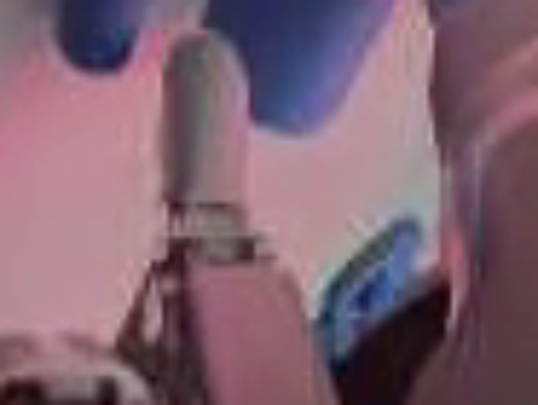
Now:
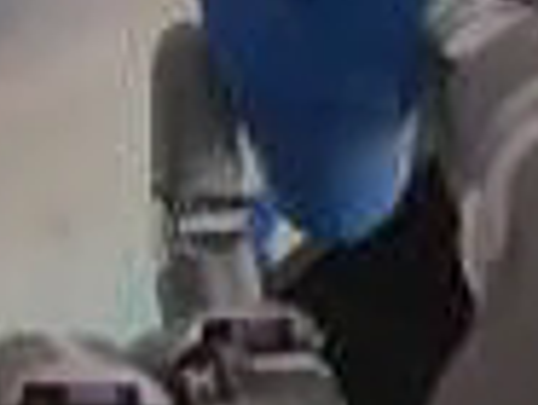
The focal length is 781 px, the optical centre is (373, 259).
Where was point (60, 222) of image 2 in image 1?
[298, 202]
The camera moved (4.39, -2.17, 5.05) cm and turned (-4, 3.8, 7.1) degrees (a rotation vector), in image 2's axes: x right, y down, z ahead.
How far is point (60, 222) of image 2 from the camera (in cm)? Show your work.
In image 1: (298, 202)
Lens distortion: too large to triangulate
Depth ≈ 21.5 cm
